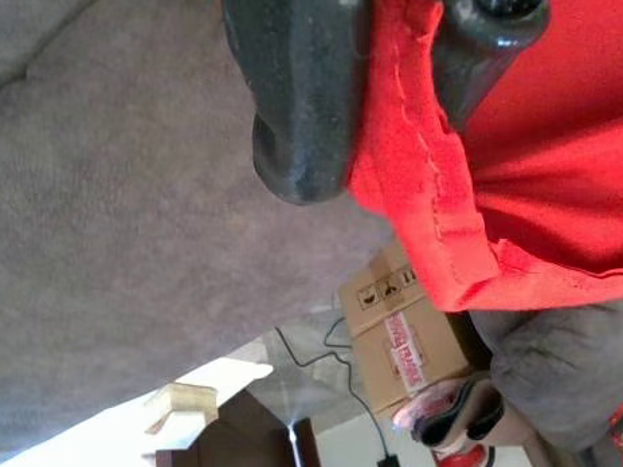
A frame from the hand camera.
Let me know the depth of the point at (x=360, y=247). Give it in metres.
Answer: around 0.422 metres
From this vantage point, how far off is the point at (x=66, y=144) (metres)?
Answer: around 0.346 metres
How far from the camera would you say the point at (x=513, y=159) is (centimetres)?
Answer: around 9.7 centimetres
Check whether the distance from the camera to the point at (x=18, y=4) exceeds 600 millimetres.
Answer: nope
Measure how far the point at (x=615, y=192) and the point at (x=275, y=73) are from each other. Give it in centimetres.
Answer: around 6.7 centimetres
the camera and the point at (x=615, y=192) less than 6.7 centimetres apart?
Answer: nope
